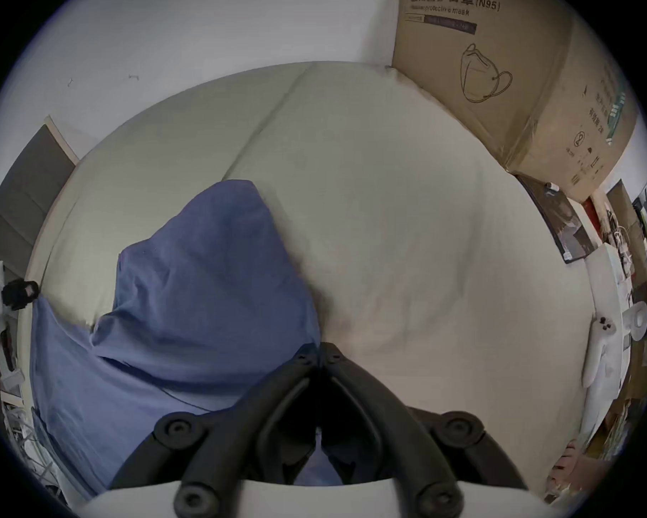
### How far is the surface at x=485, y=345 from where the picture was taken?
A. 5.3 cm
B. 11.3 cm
B. 11.3 cm

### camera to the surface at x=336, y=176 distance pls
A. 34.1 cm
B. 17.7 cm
B. 17.7 cm

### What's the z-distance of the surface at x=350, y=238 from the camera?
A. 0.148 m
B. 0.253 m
A. 0.148 m

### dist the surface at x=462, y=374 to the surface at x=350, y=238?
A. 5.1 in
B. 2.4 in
A. 5.1 in

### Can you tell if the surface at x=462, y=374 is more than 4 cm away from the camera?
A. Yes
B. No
A. Yes

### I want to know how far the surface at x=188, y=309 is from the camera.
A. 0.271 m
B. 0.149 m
B. 0.149 m

